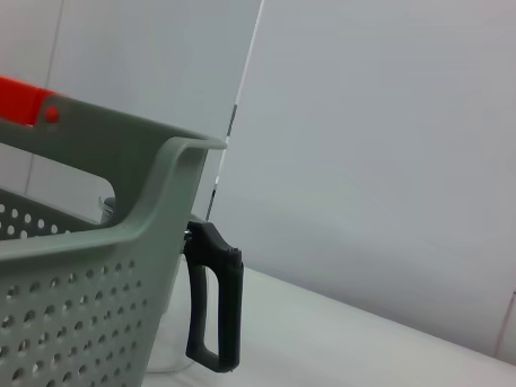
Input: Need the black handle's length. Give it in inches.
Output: 4.1 inches
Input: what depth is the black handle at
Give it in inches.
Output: 19.3 inches
